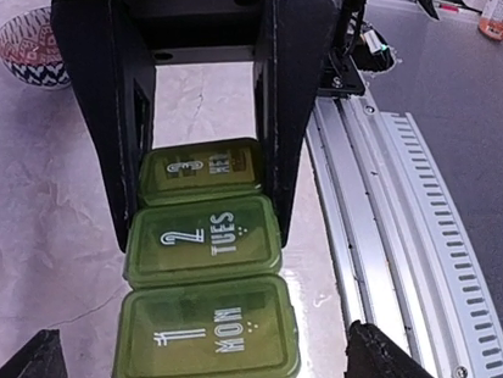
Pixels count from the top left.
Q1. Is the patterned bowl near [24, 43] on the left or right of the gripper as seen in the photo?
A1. Left.

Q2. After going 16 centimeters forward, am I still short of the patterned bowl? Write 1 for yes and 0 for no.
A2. 1

